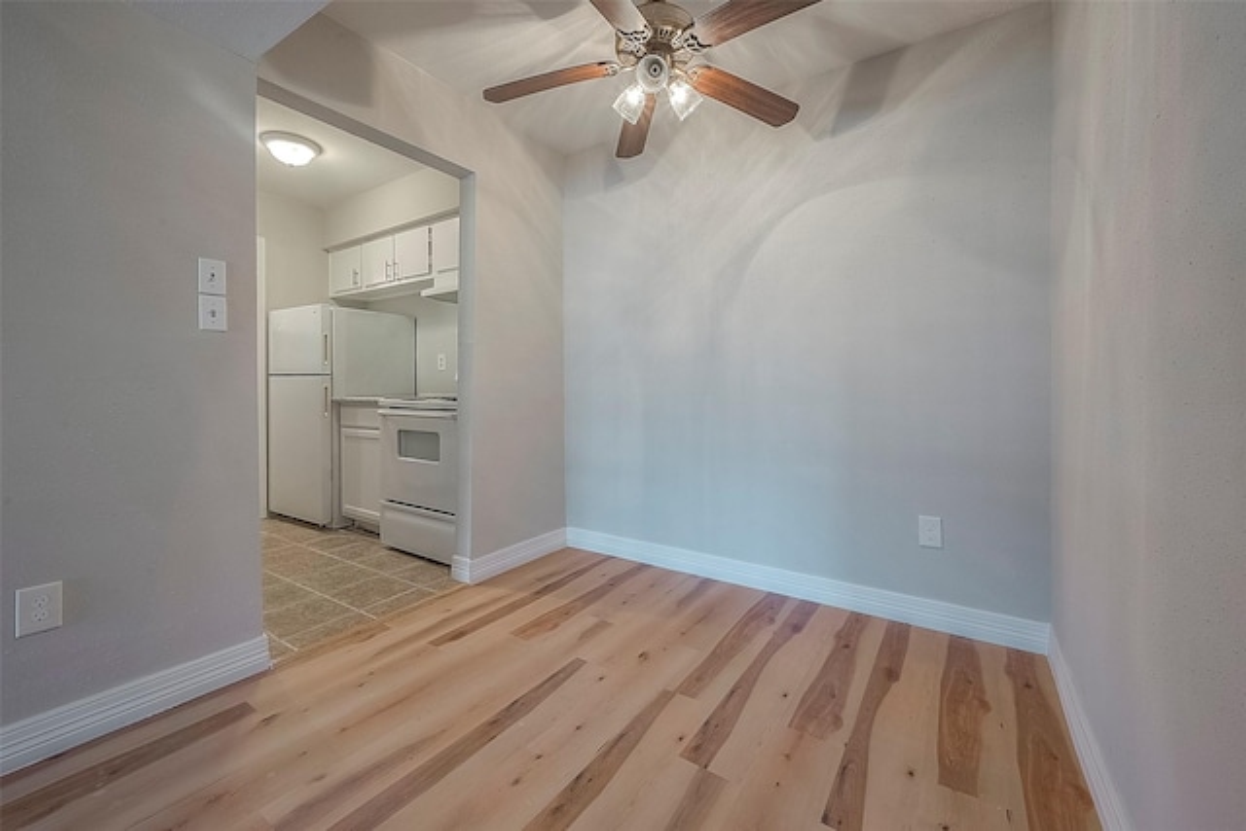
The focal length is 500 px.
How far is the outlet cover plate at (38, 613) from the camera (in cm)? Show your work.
Endpoints: (61, 581), (15, 638)
Real span ~ 18.6 cm
Apparent span = sqrt((61 - 15)**2 + (638 - 581)**2) = 73 px
Distance = focal length * real span / apparent span = 500 * 18.6 / 73 = 127.4 cm
